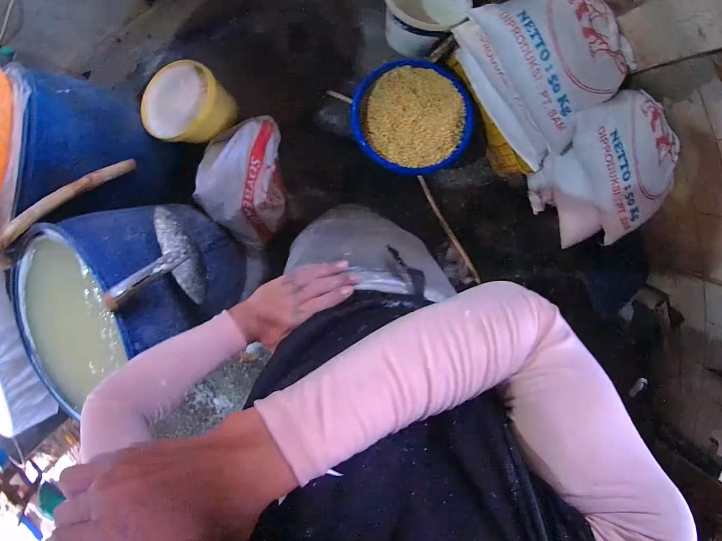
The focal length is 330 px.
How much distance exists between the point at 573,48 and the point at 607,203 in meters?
0.535

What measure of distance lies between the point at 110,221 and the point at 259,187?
0.516 m

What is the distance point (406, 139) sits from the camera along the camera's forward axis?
112.8 cm

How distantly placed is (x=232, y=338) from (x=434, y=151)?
1.002m

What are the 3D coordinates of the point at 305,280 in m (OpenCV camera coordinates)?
(-0.071, 0.013, 0.414)

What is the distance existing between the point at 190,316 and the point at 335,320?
27.53 inches

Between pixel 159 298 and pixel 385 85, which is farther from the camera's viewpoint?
pixel 385 85

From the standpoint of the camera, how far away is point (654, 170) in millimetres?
685

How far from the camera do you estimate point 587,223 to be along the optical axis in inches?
39.48

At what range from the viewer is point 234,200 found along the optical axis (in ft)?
3.531

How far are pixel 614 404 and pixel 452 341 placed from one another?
142 millimetres

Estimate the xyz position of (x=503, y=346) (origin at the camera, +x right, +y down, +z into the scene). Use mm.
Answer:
(97, 53, 203)

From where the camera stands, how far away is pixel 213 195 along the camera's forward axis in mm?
1039

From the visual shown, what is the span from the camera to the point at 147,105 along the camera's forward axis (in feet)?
2.817

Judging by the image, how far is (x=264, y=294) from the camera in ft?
1.409

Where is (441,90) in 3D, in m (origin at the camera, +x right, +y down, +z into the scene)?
(0.302, -0.694, 1.081)

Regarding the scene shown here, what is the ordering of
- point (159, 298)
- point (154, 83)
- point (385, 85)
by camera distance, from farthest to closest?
point (385, 85) > point (154, 83) > point (159, 298)

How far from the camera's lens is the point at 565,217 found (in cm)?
107.4

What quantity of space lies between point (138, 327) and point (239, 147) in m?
0.752

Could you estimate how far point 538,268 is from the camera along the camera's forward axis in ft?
4.675

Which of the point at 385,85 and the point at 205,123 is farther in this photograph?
the point at 385,85

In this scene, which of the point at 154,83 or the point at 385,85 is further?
the point at 385,85

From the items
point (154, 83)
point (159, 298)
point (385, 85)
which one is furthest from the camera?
point (385, 85)
